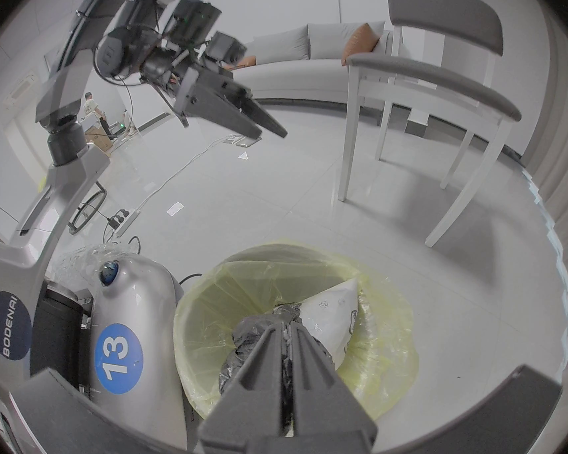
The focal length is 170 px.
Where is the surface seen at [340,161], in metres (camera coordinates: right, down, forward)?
(0.264, -0.310, 0.763)

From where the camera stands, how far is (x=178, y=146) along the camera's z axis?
1.227 m

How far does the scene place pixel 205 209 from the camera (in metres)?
0.667

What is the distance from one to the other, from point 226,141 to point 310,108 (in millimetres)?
821

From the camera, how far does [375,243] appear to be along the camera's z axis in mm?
473

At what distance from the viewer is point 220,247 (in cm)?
54.1

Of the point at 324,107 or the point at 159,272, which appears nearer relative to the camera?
the point at 159,272

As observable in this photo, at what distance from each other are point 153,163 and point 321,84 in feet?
4.550

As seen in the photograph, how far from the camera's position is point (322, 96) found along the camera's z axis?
1.069 m

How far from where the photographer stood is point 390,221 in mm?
516

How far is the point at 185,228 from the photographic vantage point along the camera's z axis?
61.6 cm

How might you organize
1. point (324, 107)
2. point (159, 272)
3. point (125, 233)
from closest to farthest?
point (159, 272) → point (125, 233) → point (324, 107)

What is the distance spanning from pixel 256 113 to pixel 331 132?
946 millimetres

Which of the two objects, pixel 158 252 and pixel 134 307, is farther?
pixel 158 252

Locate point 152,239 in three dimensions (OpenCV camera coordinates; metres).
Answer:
(-0.548, 0.046, 0.609)

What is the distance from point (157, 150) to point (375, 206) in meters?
1.757

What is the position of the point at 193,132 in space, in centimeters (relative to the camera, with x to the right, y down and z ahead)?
(-84.4, -89.6, 138.7)

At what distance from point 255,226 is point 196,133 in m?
1.331

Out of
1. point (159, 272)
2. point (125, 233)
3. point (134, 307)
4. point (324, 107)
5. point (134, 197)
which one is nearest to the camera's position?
point (134, 307)

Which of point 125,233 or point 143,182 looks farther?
point 143,182

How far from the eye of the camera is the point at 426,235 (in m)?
0.461

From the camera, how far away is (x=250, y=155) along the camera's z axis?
90.1cm

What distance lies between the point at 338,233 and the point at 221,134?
1196 millimetres
